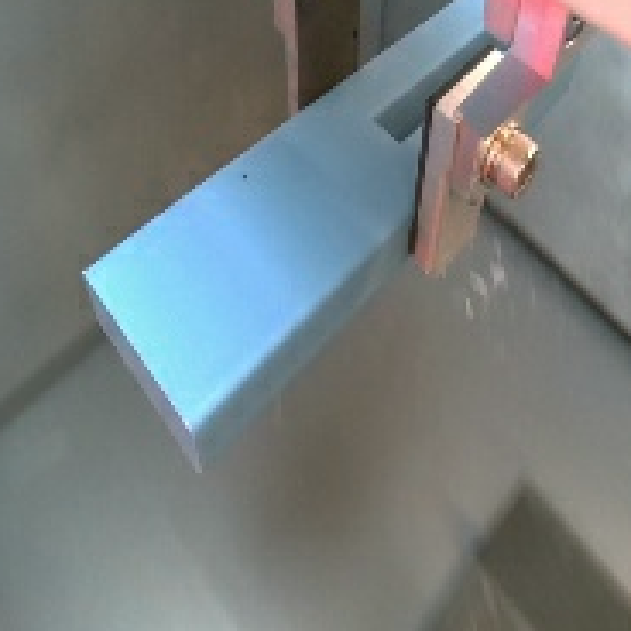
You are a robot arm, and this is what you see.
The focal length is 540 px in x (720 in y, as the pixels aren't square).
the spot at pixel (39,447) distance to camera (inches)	11
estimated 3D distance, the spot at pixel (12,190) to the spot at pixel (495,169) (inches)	10
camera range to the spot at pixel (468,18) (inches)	7
